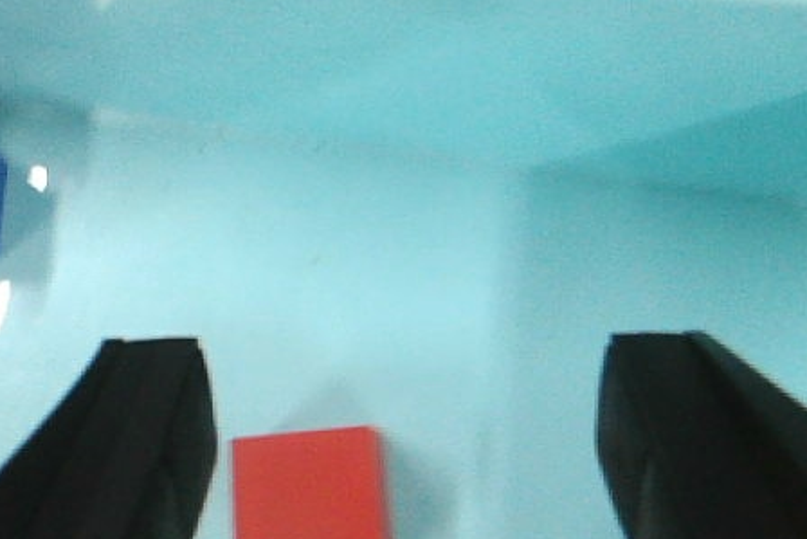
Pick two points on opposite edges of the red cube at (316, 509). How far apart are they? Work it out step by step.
Real size ≈ 3.6 cm
Endpoints: (234, 516), (387, 504)
Apparent size = √((387 - 234)² + (516 - 504)²) = 153 px
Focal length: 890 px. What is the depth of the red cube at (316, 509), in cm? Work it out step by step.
Distance from the camera = focal length × real size / apparent size = 890 × 3.6 / 153 = 20.9 cm
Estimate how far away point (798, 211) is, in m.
0.265
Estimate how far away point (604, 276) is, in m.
0.264
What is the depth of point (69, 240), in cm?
27.4
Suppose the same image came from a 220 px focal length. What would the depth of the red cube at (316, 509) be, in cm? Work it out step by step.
Distance from the camera = focal length × real size / apparent size = 220 × 3.6 / 153 = 5.2 cm
